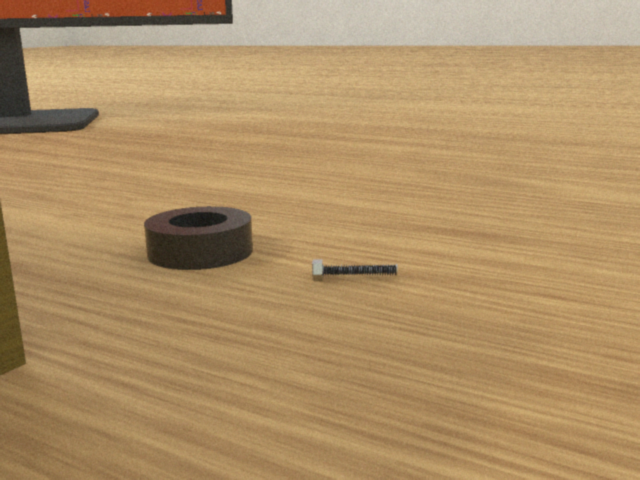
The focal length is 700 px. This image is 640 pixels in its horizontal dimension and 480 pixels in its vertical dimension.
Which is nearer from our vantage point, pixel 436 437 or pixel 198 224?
pixel 436 437

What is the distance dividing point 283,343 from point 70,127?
2.168 feet

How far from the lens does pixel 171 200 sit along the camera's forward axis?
0.51 meters

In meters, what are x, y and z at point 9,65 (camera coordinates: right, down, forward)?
(-0.396, -0.222, 0.897)

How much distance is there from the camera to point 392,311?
306 mm

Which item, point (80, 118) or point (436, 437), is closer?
point (436, 437)

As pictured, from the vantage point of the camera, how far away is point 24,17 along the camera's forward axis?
0.87 m

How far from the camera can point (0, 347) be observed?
0.26 m

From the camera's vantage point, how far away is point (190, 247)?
359 millimetres

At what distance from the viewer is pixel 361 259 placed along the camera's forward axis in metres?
0.37

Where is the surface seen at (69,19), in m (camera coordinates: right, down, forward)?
(-0.314, -0.277, 0.884)

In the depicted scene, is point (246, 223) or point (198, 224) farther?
point (198, 224)

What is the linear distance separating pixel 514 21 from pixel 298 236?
3.08 metres

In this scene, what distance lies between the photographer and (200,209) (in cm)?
40.5

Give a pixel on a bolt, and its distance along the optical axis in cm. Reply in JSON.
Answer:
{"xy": [324, 271], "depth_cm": 34.2}

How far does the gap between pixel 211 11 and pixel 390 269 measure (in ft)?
2.19

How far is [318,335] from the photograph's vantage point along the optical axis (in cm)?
28.4

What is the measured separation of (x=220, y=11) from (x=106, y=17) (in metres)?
0.14
